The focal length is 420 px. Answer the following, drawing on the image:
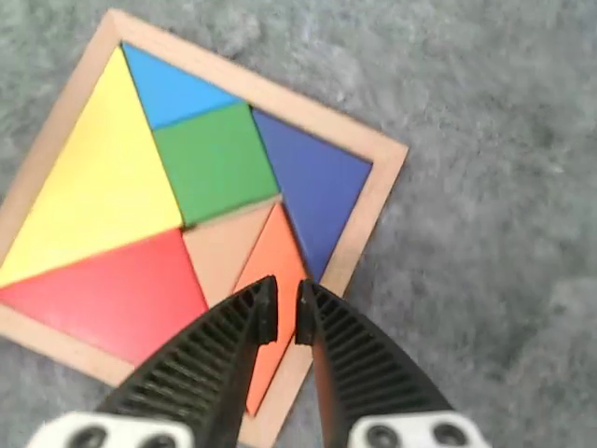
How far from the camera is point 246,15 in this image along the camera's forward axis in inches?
6.46

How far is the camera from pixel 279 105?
15.6 cm

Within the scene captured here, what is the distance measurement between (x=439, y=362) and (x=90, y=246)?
13.4cm

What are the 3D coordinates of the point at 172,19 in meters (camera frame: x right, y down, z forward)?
(-0.047, -0.077, 0.164)

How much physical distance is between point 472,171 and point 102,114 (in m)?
0.140

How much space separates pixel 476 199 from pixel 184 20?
0.132 meters

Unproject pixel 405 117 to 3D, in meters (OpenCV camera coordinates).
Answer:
(0.043, -0.039, 0.163)

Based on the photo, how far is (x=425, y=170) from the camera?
0.536ft

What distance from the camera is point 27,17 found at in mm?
163

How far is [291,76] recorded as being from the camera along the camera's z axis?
0.163 meters

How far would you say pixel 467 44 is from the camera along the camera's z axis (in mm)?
165

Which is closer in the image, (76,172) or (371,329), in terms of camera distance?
(371,329)

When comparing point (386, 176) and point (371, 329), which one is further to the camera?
point (386, 176)

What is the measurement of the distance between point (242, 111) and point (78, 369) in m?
0.112

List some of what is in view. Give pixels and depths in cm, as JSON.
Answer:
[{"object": "tray", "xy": [357, 229], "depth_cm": 15.2}]

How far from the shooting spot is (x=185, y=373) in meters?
0.087

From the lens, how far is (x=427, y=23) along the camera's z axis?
6.50 inches

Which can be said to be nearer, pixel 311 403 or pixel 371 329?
pixel 371 329
